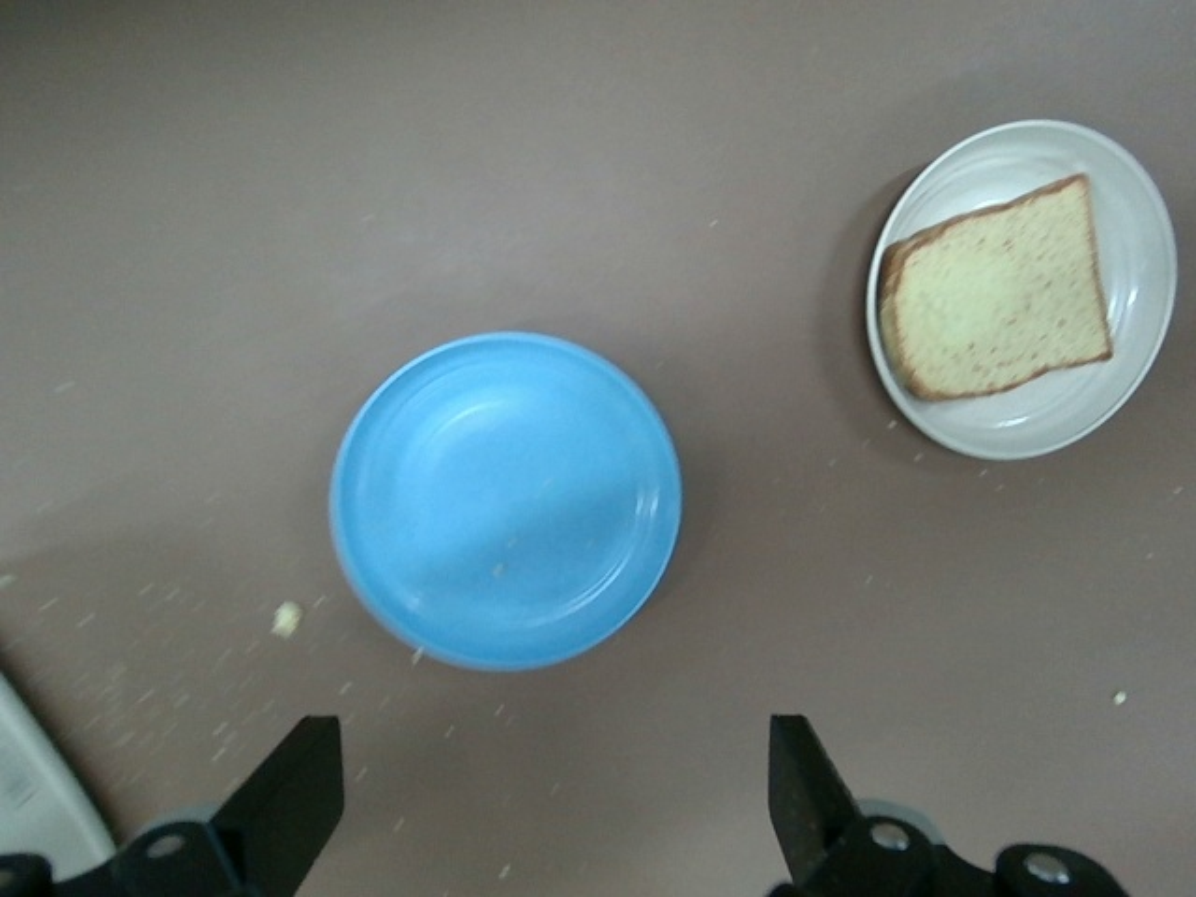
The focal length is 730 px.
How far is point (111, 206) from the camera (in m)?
0.39
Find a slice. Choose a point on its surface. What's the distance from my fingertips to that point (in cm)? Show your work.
Where the fingertips would meet: pixel (558, 730), depth ~ 16.4 cm
Slice: pixel (991, 294), depth ~ 43.3 cm
Ahead = object depth - fingertip depth = 43.3 - 16.4 = 26.9 cm
Right of the fingertips ~ 24.4 cm
Down from the fingertips ~ -16.0 cm
Straight-line distance = sqrt(ahead**2 + right**2 + down**2) = sqrt(26.9**2 + 24.4**2 + (-16.0)**2) = 39.7 cm
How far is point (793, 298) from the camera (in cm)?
44.3
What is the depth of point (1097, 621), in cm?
50.8
